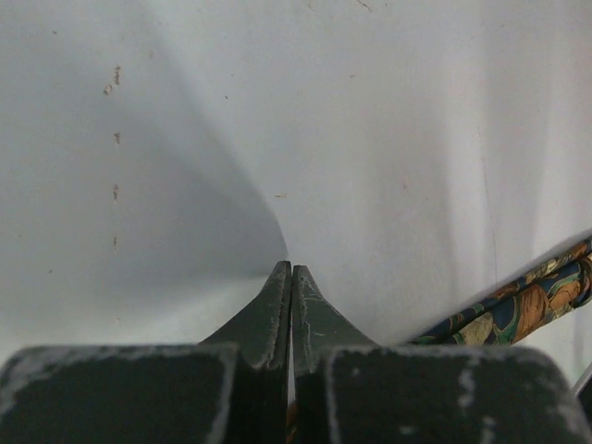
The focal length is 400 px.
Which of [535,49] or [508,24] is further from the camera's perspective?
[535,49]

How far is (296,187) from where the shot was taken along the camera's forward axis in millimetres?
149

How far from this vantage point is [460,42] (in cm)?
18.8

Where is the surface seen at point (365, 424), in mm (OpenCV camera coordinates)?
(5, 15, 30)

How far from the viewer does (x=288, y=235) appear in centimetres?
15.1

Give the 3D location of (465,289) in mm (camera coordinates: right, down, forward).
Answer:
(105, 42, 246)

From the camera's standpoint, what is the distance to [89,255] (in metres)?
0.110

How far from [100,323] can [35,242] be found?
0.030 meters

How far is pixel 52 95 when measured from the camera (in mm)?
97

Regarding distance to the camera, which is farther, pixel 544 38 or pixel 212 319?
pixel 544 38

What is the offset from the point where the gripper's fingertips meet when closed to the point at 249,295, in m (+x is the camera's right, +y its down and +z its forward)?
(-0.015, 0.009, -0.002)

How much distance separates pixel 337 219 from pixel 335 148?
30 millimetres

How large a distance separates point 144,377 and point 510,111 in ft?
0.834

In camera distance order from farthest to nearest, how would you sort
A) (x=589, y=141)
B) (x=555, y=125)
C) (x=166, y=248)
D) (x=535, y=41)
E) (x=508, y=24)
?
1. (x=589, y=141)
2. (x=555, y=125)
3. (x=535, y=41)
4. (x=508, y=24)
5. (x=166, y=248)

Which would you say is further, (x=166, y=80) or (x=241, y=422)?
(x=166, y=80)

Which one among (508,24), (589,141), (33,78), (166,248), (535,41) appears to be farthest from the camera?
(589,141)

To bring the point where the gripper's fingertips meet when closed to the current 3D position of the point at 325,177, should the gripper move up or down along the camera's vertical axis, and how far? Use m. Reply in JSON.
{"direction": "up", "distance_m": 0.036}

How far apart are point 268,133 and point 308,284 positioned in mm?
55

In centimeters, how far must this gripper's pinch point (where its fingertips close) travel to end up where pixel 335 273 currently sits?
3.0

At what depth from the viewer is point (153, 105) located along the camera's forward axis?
11.2 centimetres

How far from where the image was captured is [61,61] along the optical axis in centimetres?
9.7

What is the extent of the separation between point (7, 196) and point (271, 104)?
80mm

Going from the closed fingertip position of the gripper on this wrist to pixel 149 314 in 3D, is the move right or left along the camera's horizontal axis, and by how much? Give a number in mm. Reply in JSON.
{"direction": "left", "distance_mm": 44}

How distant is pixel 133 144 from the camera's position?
0.111 metres

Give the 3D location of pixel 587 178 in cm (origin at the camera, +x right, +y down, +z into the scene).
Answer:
(24.6, -3.6, 33.1)

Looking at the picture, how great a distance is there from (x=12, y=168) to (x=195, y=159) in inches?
1.85

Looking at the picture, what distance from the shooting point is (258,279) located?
14.8 cm
